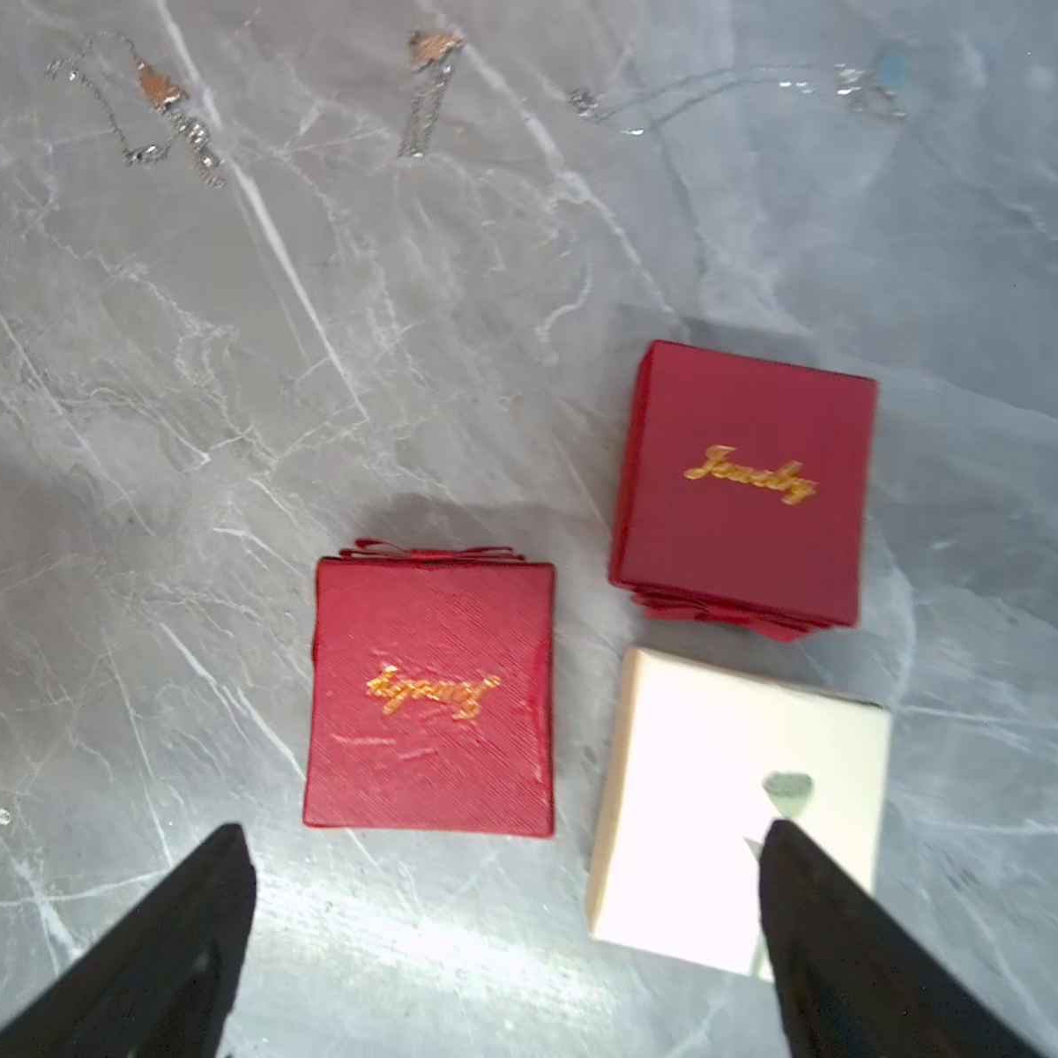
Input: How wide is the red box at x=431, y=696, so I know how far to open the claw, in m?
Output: 0.081 m
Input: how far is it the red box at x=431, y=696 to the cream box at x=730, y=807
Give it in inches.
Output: 4.1 in
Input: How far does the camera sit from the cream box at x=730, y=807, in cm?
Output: 19.6 cm
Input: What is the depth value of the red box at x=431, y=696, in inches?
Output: 8.0 in
